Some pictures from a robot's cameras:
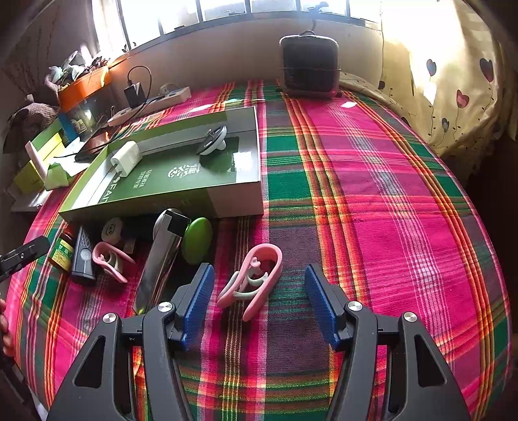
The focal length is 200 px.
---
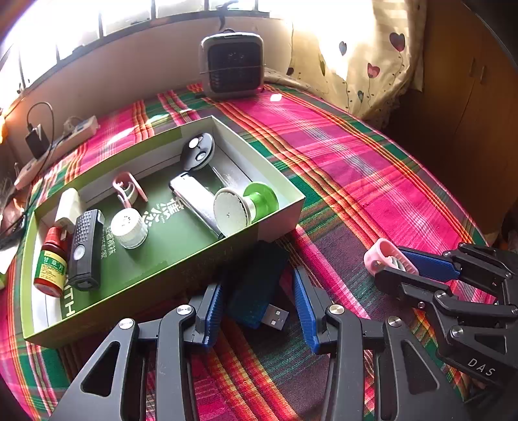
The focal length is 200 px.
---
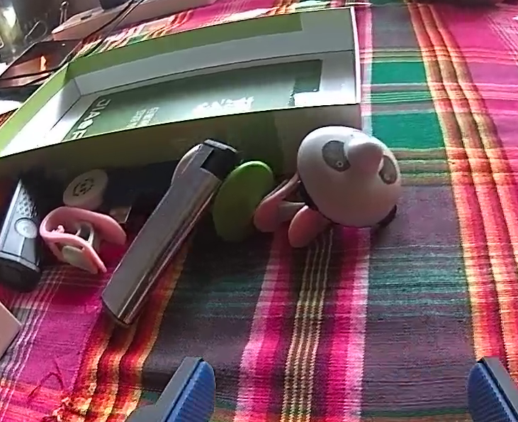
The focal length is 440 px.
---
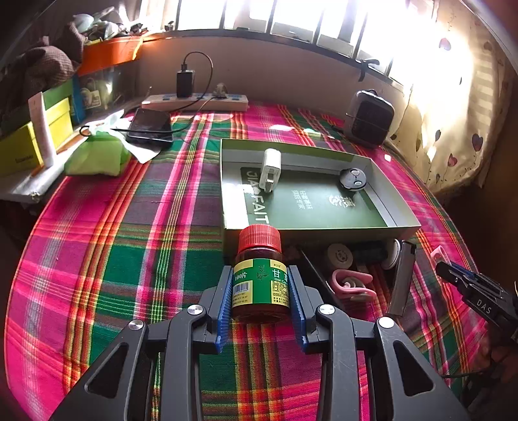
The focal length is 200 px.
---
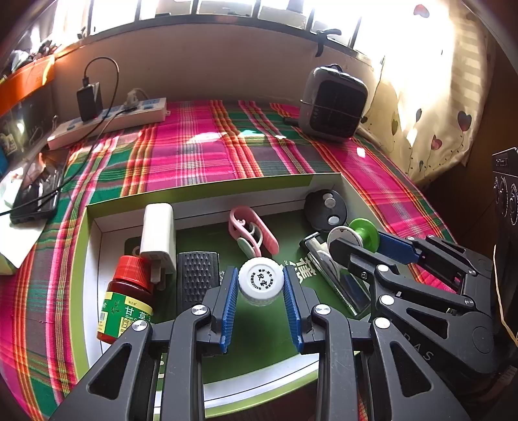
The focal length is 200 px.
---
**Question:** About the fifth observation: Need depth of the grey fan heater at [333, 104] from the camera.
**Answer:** About 27.9 cm.

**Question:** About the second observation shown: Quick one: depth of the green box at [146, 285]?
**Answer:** Estimated at 9.0 cm.

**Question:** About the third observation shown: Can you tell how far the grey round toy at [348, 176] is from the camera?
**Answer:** That's 16.0 cm.

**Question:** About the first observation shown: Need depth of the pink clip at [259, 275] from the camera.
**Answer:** Approximately 12.5 cm.

